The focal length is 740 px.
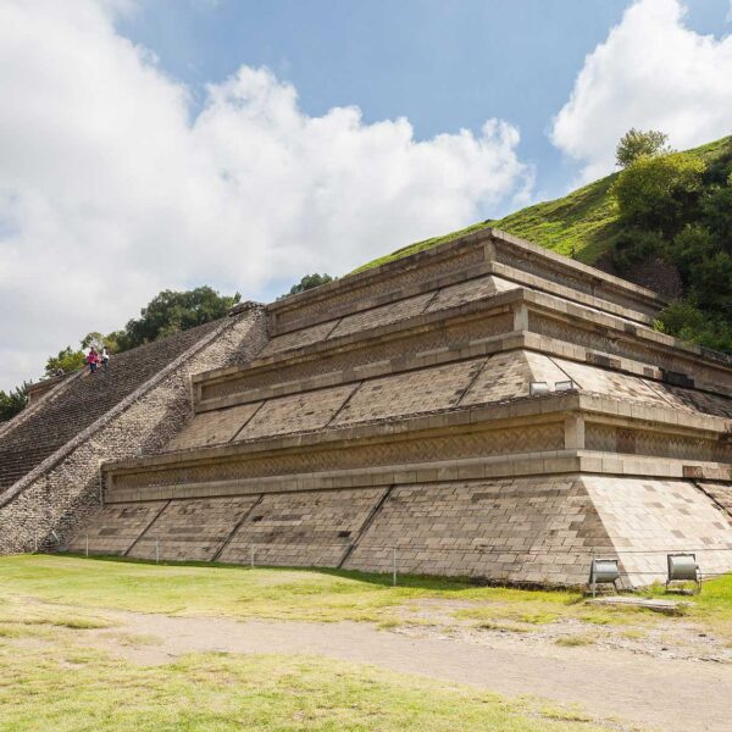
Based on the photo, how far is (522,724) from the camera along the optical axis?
455 cm

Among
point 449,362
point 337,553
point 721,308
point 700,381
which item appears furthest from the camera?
point 721,308

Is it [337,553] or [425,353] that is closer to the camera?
[337,553]

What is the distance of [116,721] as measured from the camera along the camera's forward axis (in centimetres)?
471

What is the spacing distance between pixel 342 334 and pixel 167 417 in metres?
6.36

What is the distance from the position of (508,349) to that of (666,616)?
8.24 metres

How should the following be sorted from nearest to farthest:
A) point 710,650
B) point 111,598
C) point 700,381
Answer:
point 710,650 < point 111,598 < point 700,381

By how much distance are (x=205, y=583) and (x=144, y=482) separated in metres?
9.56

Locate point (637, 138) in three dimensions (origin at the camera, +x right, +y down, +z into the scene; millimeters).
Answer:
(14410, -12078, 39031)

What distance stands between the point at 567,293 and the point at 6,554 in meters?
16.8

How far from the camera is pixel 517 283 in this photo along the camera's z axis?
20.5 metres

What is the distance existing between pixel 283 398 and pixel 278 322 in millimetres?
6774

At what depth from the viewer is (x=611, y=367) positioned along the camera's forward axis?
17.4 metres

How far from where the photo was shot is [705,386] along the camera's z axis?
67.7 ft

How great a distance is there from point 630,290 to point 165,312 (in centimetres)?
3702

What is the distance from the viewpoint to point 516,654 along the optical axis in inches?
271

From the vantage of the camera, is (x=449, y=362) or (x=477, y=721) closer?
(x=477, y=721)

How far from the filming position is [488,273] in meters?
20.0

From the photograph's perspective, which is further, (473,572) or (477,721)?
(473,572)

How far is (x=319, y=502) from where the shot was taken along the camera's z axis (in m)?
15.4

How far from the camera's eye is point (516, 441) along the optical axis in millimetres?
12945

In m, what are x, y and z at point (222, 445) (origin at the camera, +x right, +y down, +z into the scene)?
(-3.60, 2.01, 18.48)

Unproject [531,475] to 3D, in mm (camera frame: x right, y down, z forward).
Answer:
(2789, 1842, 12406)
